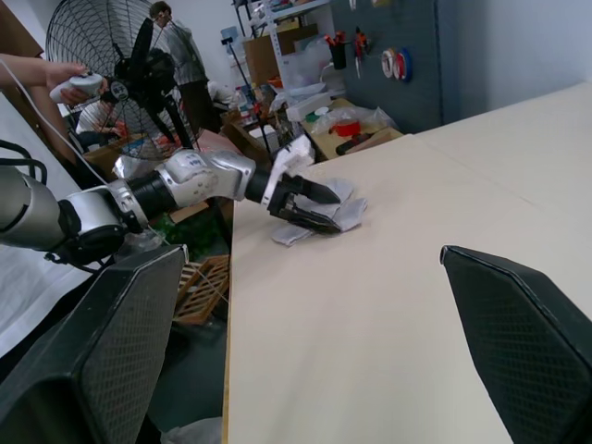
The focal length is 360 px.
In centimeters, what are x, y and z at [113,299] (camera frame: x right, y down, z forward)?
(-3.3, 1.4, 6.5)

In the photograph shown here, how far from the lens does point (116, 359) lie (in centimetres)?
6.2

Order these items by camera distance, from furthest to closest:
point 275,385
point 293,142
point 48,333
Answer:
point 293,142
point 275,385
point 48,333

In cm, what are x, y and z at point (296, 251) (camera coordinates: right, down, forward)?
(0.1, 4.2, 47.9)

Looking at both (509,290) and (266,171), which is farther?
(266,171)

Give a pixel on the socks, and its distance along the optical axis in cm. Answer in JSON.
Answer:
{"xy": [345, 211], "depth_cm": 51.0}

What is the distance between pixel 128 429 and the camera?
6.7cm

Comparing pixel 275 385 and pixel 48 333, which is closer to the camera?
pixel 48 333

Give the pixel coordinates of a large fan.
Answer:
[101,45]

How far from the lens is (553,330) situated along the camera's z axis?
62 mm

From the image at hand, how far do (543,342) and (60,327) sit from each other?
0.276 feet

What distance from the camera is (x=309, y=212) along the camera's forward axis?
0.470m

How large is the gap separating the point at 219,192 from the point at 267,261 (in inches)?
4.31

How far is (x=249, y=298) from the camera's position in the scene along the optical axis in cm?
42.2

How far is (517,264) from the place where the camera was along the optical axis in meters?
0.077

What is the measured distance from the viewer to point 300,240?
1.632 feet

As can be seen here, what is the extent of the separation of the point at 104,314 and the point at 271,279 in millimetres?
382

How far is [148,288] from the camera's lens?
7.7 centimetres
